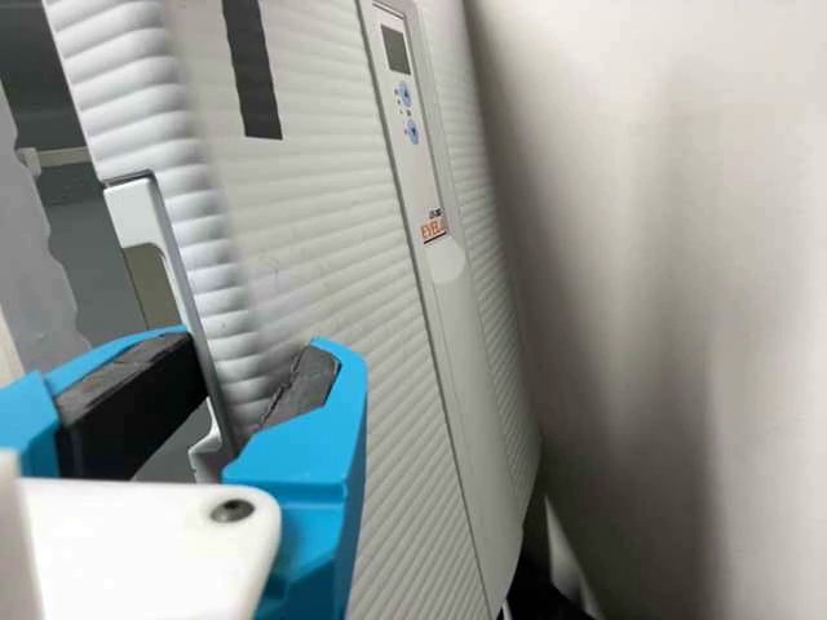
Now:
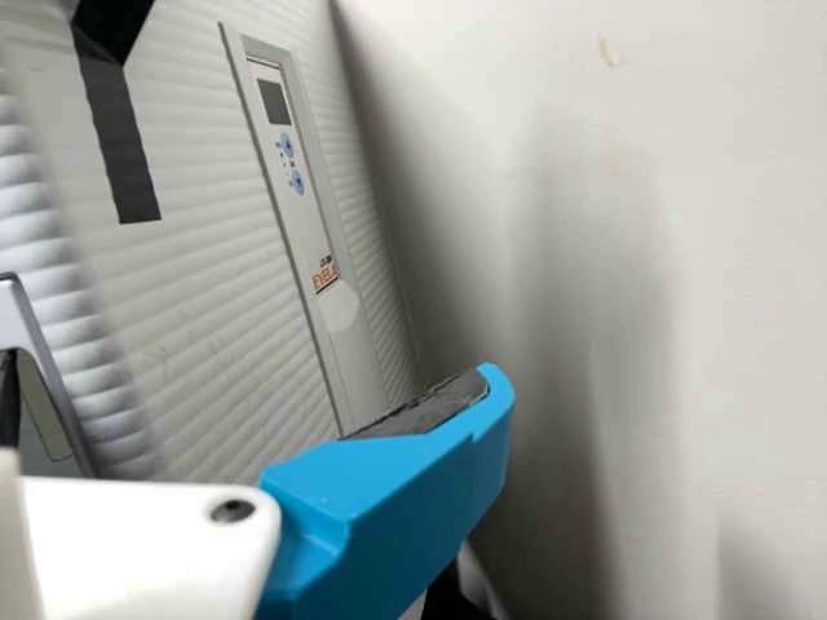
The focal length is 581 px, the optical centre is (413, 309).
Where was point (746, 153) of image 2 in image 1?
out of view
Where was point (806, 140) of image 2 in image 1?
out of view
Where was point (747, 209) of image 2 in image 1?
out of view
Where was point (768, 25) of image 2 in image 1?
out of view
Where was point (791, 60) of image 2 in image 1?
out of view
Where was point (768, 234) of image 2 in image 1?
out of view
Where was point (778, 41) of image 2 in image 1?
out of view
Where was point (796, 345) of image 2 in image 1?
out of view
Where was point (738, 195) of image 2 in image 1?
out of view
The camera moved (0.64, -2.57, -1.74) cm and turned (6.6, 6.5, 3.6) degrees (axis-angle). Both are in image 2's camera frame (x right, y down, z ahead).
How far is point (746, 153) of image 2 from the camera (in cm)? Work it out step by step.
In image 1: out of view, so can't triangulate
Depth by eye ≈ 29.4 cm
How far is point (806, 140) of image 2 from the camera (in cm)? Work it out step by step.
In image 1: out of view, so can't triangulate
Depth by eye ≈ 27.9 cm
